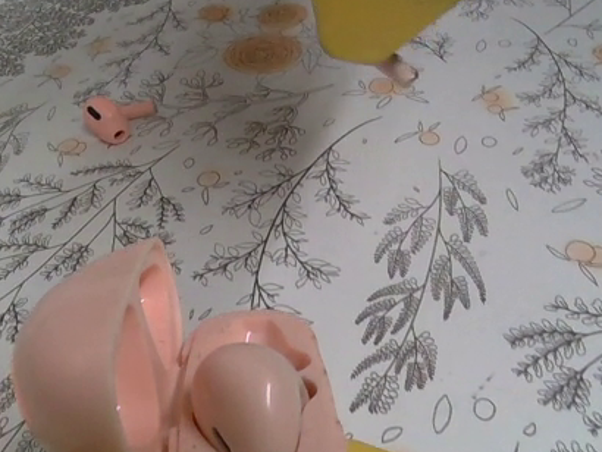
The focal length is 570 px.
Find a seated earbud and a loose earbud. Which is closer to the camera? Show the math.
Seated earbud: pixel (250, 407), depth: about 6.1 cm
Loose earbud: pixel (109, 121), depth: about 24.0 cm
Compare the depths: 6.1 < 24.0
Closer to the camera: seated earbud
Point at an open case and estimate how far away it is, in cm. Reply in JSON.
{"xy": [196, 423], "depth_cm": 6.8}
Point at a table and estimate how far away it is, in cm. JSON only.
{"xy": [539, 273], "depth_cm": 17.9}
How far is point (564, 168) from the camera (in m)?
0.210
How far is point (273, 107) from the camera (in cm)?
25.4
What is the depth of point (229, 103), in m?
0.259
